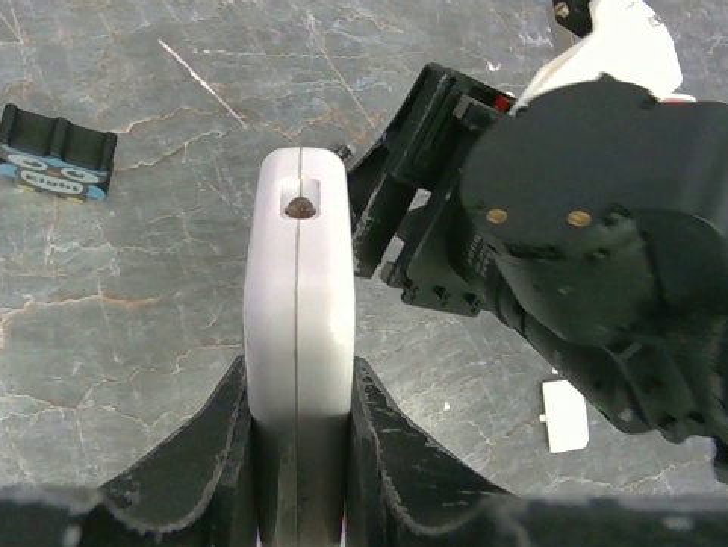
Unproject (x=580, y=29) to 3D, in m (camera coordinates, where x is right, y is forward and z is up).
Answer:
(0.083, 0.260, 0.094)

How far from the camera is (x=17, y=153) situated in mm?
270

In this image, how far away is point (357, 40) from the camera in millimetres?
438

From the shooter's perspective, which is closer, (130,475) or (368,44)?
(130,475)

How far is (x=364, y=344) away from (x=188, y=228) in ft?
0.422

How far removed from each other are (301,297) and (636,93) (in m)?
0.120

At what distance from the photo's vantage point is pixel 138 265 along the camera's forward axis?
13.72 inches

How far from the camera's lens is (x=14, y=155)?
273 millimetres

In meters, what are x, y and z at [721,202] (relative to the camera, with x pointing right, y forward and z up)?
(0.077, 0.148, 0.015)

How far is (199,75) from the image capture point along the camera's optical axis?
0.381m

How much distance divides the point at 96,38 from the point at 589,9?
0.842 feet

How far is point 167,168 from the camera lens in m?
0.364

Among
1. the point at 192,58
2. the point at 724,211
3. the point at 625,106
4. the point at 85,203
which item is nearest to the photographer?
the point at 724,211

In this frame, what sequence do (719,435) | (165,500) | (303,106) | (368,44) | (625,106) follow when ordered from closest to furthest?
(165,500) → (625,106) → (719,435) → (303,106) → (368,44)

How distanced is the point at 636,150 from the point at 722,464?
0.328ft

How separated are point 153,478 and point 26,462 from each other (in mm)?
277

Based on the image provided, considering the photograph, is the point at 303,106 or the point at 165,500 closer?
the point at 165,500

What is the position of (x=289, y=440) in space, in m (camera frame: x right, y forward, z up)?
(-0.012, 0.103, -0.027)

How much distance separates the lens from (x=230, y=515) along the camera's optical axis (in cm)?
7.5

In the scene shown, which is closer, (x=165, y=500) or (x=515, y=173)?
(x=165, y=500)

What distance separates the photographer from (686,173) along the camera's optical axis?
0.493 feet

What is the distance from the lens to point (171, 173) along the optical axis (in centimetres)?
36.4

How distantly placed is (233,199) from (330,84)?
10.4 cm
